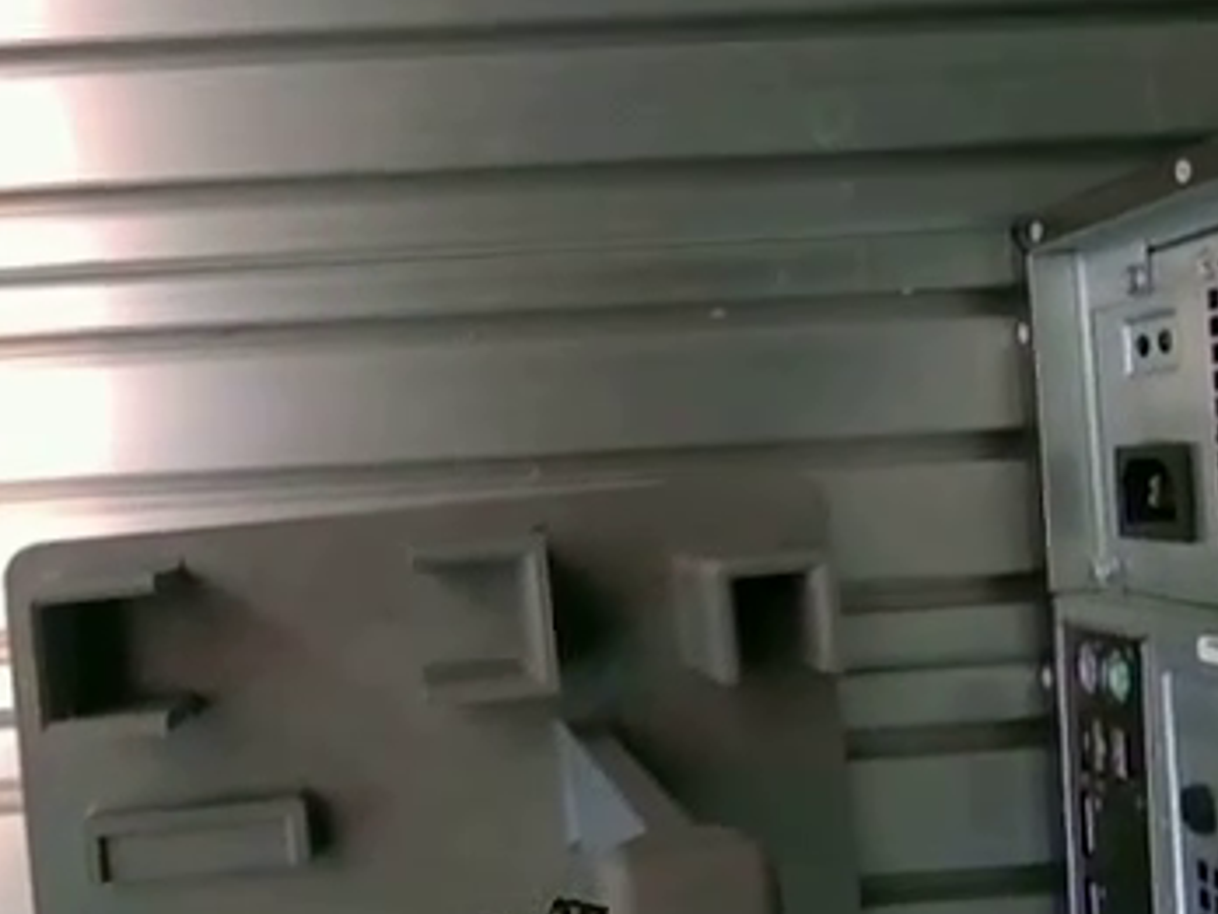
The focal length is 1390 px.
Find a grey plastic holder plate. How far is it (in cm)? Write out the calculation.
Location: (306, 733)
Opposite edges: (34, 864), (843, 793)
Apparent span = √((843 − 34)² + (864 − 793)²) = 812 px
True span ≈ 21.5 cm
Depth = focal length × true span ÷ apparent span = 1390 × 21.5 ÷ 812 = 36.8 cm
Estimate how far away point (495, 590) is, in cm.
36.7
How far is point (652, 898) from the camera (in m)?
0.229
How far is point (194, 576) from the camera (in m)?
0.368
